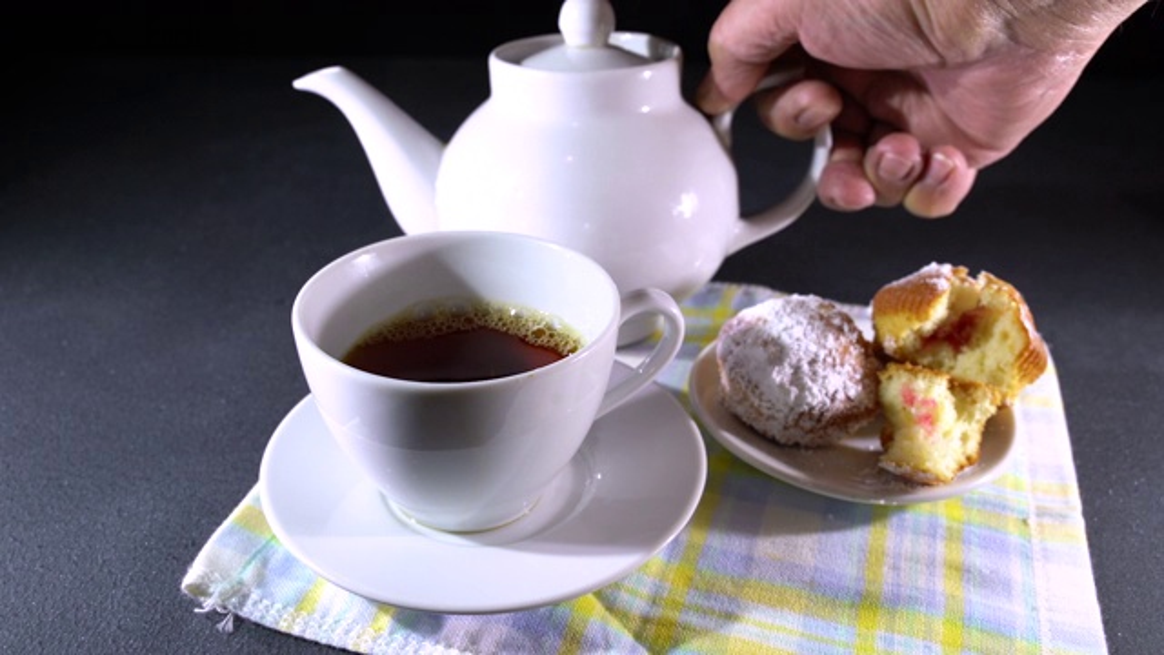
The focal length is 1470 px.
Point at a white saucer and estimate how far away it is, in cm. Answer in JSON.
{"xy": [510, 557], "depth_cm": 46.9}
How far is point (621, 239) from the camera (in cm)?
56.9
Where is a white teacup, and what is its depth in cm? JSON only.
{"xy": [477, 417], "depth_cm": 44.9}
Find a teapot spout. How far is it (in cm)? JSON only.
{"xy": [386, 144], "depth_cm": 62.2}
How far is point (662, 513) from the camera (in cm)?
47.9
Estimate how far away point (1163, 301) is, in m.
0.672
